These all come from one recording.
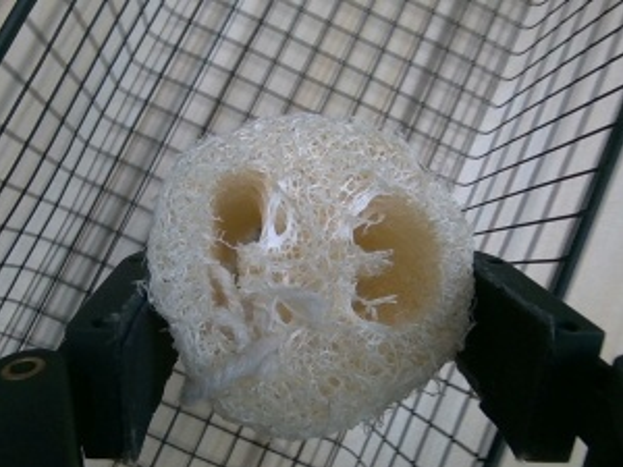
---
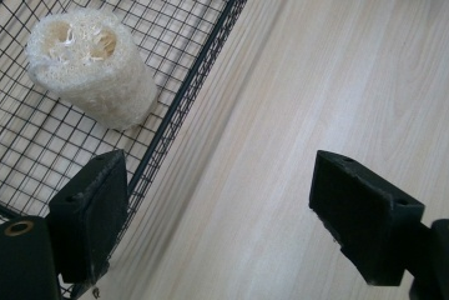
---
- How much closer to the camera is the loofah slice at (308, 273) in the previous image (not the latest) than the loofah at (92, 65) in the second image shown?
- 7 cm
